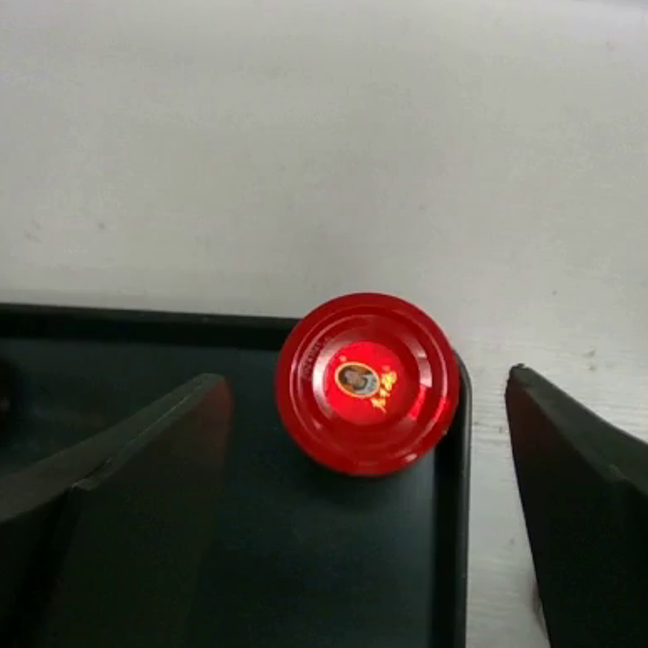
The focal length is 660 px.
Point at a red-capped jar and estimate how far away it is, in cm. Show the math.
Pixel: (369, 370)
Endpoints: (277, 384), (459, 384)
Span in the image = 459 - 277 = 182 px
Real span ≈ 6.4 cm
Distance = focal length · real span / span in the image = 660 · 6.4 / 182 = 23.2 cm
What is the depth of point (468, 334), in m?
0.375
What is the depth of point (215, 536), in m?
0.345
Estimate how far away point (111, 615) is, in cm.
8.7
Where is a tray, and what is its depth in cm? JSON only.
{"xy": [335, 573], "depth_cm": 34.2}
